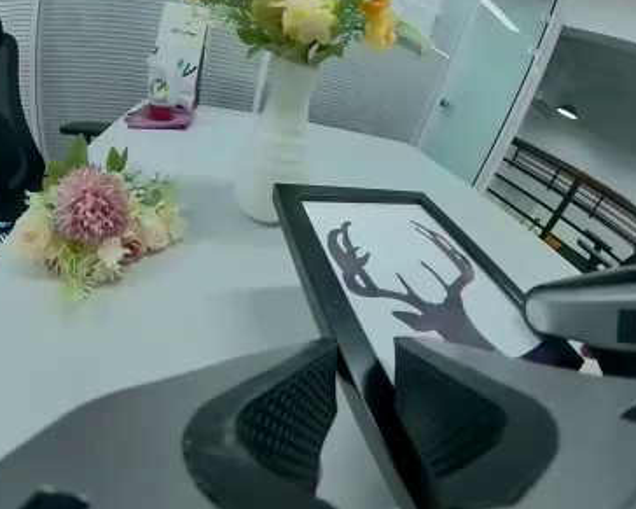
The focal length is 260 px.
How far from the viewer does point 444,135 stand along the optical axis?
2088mm

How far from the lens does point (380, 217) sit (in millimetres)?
180

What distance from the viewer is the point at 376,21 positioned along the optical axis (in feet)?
0.542

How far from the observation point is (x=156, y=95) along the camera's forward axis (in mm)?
477

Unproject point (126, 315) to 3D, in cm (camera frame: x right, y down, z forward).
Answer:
(-16.2, 5.6, 20.8)

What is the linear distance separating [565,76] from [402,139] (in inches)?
191.14

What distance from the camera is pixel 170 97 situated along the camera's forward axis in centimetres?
49.5

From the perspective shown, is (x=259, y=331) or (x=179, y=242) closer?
(x=259, y=331)

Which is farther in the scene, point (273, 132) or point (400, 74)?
point (400, 74)

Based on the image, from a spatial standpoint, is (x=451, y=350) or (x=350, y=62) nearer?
(x=451, y=350)

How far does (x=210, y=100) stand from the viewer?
3.605 ft

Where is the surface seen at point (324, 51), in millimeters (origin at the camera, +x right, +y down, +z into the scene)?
(0, -190, 205)

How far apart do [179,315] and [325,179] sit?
1.220 feet

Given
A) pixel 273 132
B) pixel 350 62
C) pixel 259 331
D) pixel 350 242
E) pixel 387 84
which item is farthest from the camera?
pixel 387 84

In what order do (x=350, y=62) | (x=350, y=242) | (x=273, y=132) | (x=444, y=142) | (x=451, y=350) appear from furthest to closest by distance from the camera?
(x=444, y=142) > (x=350, y=62) > (x=273, y=132) > (x=350, y=242) > (x=451, y=350)

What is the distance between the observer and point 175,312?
22.5cm

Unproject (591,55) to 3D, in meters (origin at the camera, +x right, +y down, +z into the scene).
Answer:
(4.235, -2.978, 2.015)

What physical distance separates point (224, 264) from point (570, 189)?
2.357 metres

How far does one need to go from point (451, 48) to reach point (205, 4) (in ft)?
5.552

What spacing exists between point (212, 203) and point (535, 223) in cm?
251.6

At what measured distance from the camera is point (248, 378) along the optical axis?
8.3cm

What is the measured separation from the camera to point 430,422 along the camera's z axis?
86 mm

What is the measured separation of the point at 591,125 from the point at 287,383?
622.1 centimetres
